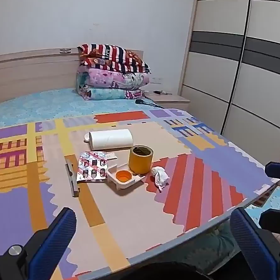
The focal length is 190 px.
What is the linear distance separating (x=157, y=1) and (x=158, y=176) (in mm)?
2337

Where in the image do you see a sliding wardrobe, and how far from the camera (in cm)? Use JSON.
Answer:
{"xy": [252, 52], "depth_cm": 159.6}

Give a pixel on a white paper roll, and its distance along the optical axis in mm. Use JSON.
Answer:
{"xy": [110, 138], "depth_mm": 448}

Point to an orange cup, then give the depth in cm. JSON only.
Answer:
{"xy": [124, 180], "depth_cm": 35.7}

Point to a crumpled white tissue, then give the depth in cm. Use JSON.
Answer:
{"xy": [160, 177], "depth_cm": 36.1}

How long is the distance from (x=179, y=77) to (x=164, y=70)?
0.270 metres

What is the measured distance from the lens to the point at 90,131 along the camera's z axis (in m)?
0.526

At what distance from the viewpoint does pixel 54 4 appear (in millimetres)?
1467

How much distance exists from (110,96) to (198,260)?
1562mm

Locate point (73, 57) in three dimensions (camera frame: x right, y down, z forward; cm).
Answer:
(-71.3, -88.0, 183.0)

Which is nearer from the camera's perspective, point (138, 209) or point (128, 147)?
point (138, 209)

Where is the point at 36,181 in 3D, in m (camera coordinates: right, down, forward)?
(-0.200, 0.075, 0.326)

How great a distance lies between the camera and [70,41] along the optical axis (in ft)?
5.708

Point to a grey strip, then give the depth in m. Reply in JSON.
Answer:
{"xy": [72, 179], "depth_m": 0.346}

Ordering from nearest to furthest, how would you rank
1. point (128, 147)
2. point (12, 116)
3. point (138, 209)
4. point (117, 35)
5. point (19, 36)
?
point (138, 209), point (128, 147), point (12, 116), point (19, 36), point (117, 35)

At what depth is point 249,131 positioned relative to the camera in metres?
1.772

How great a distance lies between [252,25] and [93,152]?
2.089 metres

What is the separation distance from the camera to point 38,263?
0.060 m

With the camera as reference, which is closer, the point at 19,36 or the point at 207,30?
the point at 19,36

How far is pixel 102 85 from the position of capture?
5.539 feet

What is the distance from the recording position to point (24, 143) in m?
0.432

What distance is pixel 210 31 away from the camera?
2001 mm

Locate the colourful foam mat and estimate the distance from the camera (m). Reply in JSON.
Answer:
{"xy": [0, 215], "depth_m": 0.239}
